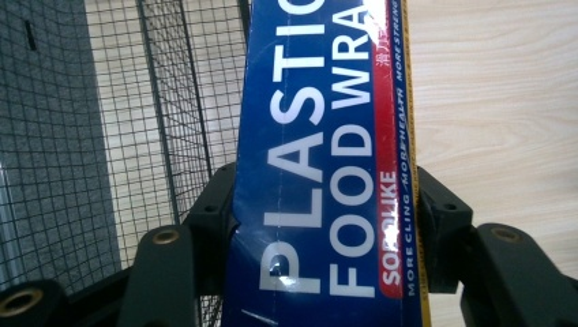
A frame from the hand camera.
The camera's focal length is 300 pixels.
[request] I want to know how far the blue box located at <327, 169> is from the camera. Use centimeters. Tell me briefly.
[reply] The z-distance from the camera to the blue box located at <327, 169> is 7.9 cm.
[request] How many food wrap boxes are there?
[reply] One.
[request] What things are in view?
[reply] A plastic food wrap box, a wire mesh basket, black gripper parts and a light wood-grain surface.
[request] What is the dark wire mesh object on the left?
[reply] It looks like a wire mesh basket.
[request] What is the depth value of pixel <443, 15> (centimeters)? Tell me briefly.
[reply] The z-distance from the camera to pixel <443, 15> is 36.6 cm.
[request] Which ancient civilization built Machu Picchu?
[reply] The Inca civilization built Machu Picchu in the 15th century.
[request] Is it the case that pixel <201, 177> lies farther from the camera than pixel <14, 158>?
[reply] no
